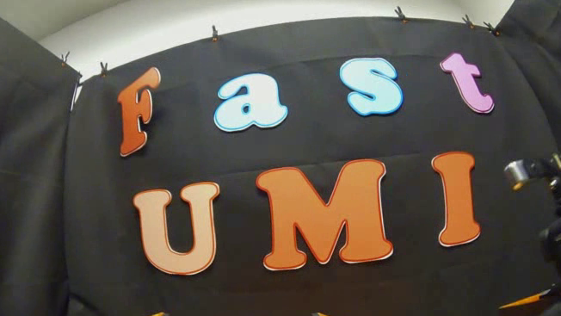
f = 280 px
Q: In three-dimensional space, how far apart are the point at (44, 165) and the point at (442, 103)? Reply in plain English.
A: About 1612 millimeters apart.
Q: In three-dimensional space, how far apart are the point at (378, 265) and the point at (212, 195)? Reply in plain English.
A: About 571 millimeters apart.
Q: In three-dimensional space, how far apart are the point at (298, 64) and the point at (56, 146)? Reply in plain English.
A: About 1131 millimeters apart.
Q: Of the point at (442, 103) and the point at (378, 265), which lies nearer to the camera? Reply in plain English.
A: The point at (378, 265) is in front.
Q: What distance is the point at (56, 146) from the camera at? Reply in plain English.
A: It's roughly 964 millimeters from the lens.
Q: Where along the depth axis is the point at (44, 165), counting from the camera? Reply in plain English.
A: The point at (44, 165) sits about 857 millimeters away.
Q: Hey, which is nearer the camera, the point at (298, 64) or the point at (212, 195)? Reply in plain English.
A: The point at (212, 195).
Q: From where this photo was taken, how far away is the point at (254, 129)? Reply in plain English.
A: I'd estimate 922 millimeters.
